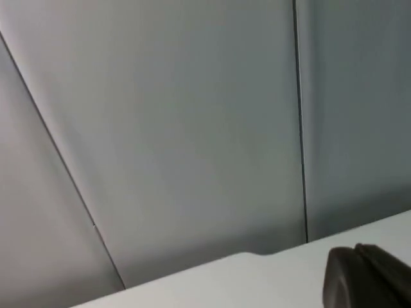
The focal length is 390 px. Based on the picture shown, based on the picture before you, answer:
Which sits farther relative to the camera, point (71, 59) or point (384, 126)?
point (384, 126)

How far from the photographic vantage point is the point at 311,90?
2.198 feet

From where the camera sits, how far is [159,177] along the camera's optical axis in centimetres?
69.3

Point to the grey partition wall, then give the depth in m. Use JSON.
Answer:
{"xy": [192, 128], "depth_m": 0.656}

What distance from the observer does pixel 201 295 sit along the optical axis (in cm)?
71.7

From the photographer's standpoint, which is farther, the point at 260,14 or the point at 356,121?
the point at 356,121

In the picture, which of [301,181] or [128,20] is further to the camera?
[301,181]

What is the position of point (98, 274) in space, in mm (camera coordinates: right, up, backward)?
(-214, -222, -777)

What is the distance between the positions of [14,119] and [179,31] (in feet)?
0.90

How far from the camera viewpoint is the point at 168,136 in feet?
2.15

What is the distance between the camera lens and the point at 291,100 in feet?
2.20

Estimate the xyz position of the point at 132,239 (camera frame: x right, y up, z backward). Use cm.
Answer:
(-14.4, -14.9, -75.0)

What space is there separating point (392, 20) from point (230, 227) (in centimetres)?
46.3

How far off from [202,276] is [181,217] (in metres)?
0.12

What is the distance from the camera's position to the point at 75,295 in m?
0.79

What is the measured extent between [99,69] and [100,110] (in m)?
0.06

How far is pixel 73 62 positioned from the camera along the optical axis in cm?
56.3

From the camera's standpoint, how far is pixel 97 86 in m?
0.59
